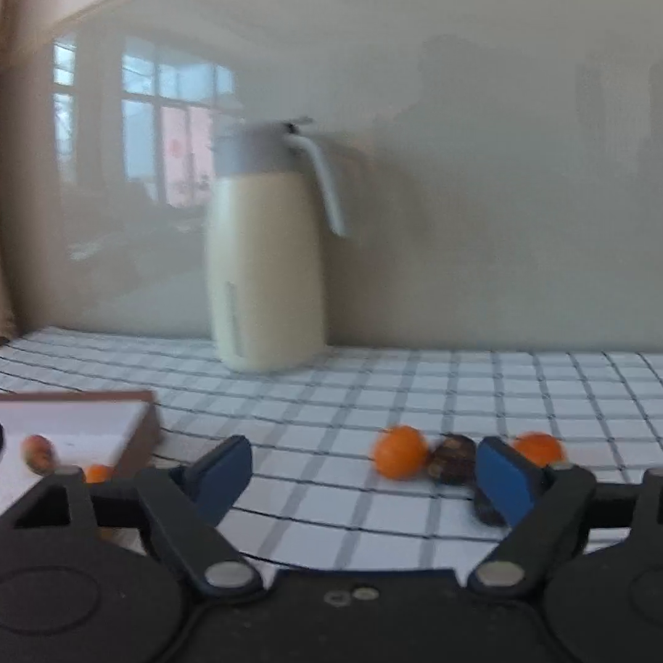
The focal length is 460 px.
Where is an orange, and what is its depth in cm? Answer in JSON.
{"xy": [400, 451], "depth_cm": 30.5}
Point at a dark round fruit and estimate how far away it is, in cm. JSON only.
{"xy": [451, 462], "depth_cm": 30.2}
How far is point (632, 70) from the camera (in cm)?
40.9
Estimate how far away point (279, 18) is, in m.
0.483
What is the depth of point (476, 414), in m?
0.405
